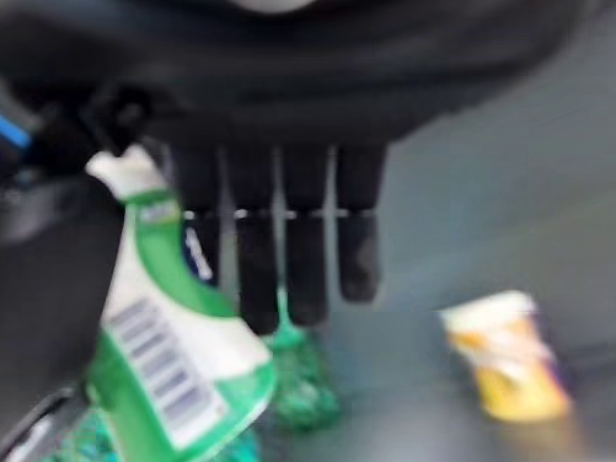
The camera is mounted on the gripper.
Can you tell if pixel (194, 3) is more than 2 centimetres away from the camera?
Yes.
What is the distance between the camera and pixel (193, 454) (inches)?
~3.0 inches.
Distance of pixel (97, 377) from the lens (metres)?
~0.080 metres.
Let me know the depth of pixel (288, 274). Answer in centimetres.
~11.7 centimetres.
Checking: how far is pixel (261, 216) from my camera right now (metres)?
~0.109 metres.
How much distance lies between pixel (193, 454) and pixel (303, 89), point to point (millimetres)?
~74 millimetres.
